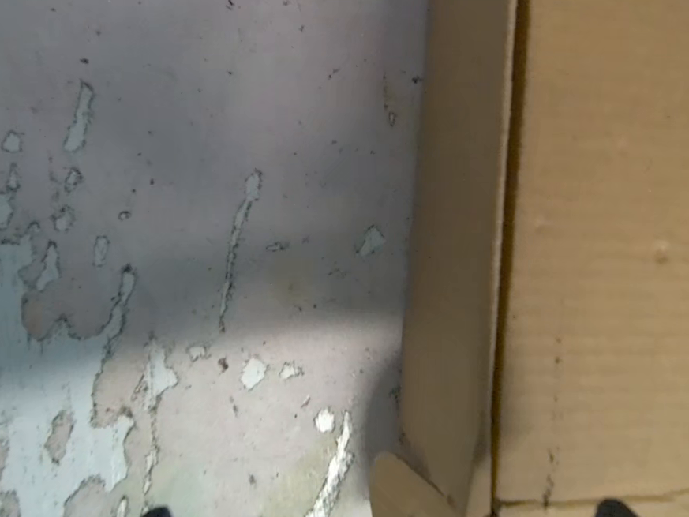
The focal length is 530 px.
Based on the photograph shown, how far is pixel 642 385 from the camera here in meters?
0.119

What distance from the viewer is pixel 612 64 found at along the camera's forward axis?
0.356 ft

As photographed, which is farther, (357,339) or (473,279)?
(357,339)

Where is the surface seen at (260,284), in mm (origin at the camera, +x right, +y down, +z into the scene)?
(-23, 7, 153)

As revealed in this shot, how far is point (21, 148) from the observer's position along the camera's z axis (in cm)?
13.8

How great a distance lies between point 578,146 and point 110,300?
122mm

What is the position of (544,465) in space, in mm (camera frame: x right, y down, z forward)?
(44, 42, 117)

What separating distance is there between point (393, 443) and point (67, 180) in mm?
115

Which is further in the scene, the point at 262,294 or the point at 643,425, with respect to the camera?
the point at 262,294

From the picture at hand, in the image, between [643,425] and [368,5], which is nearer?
[643,425]

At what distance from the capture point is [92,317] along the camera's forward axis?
146mm

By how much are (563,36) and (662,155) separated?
3.5 centimetres

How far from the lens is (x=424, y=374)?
0.471ft

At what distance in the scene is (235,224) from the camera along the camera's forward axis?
15.0cm

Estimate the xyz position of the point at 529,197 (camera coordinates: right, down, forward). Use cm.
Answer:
(3.9, -1.2, 10.8)

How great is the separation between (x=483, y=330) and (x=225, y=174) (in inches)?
3.14

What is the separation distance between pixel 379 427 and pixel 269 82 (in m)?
0.100

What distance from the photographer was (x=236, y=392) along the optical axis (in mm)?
156

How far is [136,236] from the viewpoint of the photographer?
145mm

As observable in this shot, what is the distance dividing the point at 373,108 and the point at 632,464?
10.8 centimetres

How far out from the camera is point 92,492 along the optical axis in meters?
0.152
